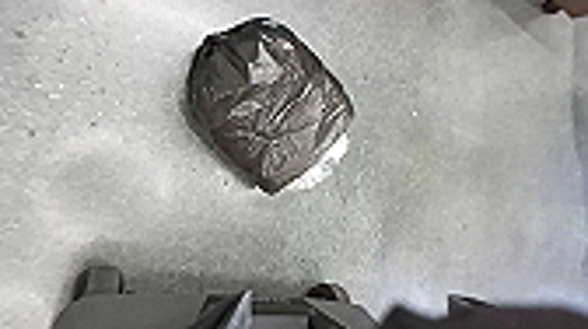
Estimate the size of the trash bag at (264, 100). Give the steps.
Real size ~ 36.1 cm
Edges: (206, 37), (323, 163)
Size in the image = sqrt((323 - 206)**2 + (163 - 37)**2) = 172 px
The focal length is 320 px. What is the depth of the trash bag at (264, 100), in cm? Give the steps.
Distance = focal length * real size / size in the image = 320 * 36.1 / 172 = 67.2 cm
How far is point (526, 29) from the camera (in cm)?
153.2
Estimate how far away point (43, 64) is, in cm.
59.0
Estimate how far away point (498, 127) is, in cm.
144.1
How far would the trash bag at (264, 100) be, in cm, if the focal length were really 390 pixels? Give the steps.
Distance = focal length * real size / size in the image = 390 * 36.1 / 172 = 81.9 cm
